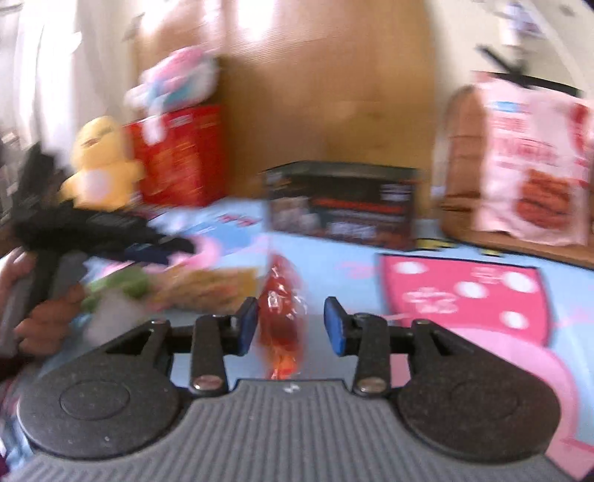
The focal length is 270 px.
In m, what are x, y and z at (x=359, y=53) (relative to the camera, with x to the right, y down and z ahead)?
(0.112, -0.297, 0.362)

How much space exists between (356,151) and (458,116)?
19.0cm

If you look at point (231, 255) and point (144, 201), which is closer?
point (231, 255)

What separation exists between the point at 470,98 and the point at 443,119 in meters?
0.062

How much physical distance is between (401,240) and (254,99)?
0.386m

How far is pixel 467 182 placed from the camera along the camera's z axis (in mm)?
377

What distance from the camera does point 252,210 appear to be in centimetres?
46.8

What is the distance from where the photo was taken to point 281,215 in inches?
14.19

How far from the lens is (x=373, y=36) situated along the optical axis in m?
0.338

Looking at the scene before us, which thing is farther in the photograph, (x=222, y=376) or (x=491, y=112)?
(x=491, y=112)

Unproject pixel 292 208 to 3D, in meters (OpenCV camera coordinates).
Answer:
(0.003, -0.036, 0.348)

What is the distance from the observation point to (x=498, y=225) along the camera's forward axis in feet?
1.018

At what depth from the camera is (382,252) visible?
0.982ft

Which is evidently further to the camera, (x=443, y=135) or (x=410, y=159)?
(x=410, y=159)

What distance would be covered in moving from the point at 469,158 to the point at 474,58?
6.85 inches

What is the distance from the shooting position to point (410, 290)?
0.229 m

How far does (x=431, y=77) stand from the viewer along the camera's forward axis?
331 mm
